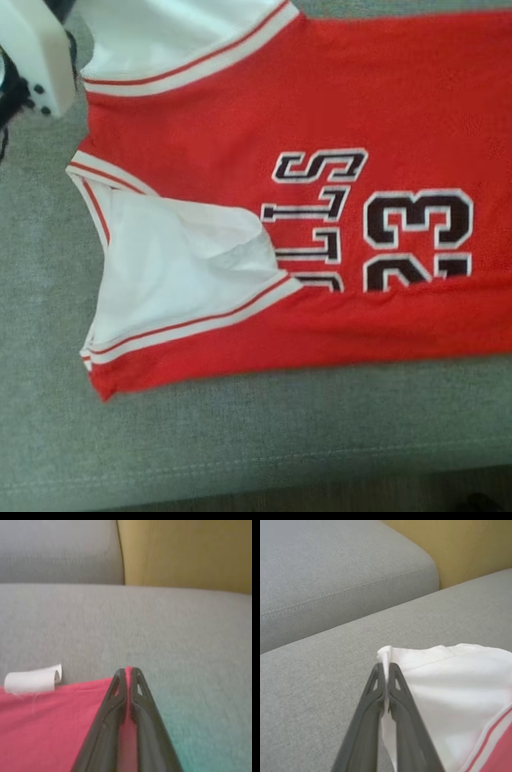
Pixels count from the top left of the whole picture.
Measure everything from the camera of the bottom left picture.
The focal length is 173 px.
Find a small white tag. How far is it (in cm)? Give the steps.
Location: (32, 679)
Endpoints: (31, 670), (35, 693)
Apparent size = √((35 − 31)² + (693 − 670)²) = 23 px
True size ≈ 1.7 cm
Distance = focal length × true size ÷ apparent size = 173 × 1.7 ÷ 23 = 12.8 cm
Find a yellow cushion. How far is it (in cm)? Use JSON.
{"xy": [199, 551], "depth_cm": 29.2}
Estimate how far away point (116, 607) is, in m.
0.206
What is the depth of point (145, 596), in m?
0.232
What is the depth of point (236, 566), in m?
0.318
